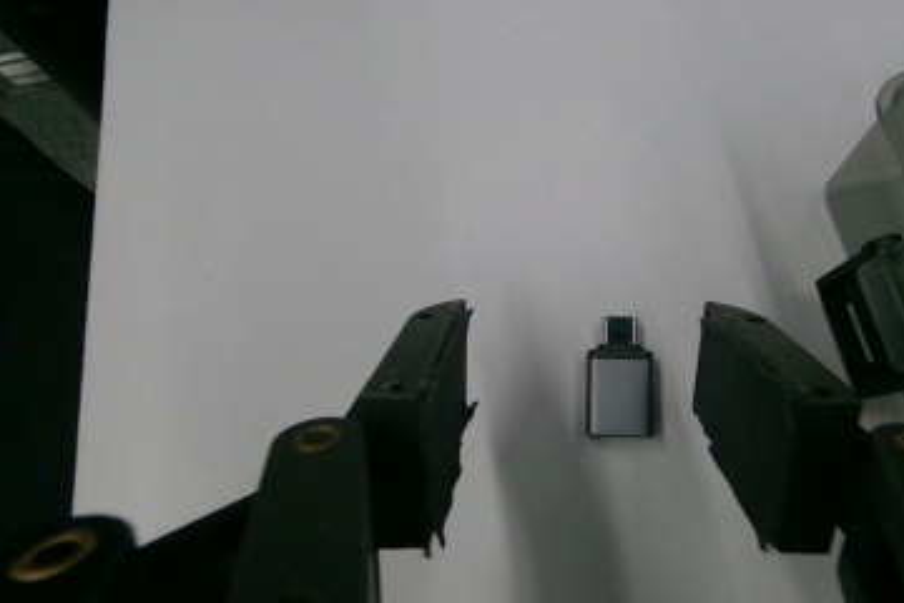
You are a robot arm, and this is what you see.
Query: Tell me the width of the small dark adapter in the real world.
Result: 0.5in
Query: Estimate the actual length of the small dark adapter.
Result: 1.0in
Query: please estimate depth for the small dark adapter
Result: 4.5in
